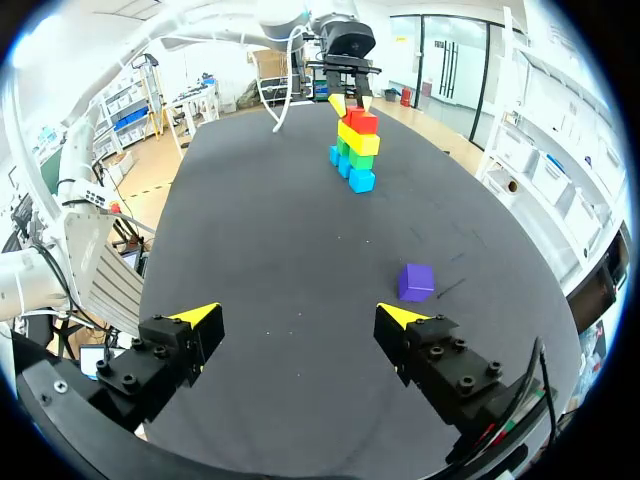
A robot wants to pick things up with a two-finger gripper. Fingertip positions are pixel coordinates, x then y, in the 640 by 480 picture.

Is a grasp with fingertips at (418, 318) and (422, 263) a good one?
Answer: Yes

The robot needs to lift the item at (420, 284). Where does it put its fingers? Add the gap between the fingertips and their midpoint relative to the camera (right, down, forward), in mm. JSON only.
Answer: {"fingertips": [[404, 264], [409, 313]], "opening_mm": 61, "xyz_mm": [108, 59, 206]}

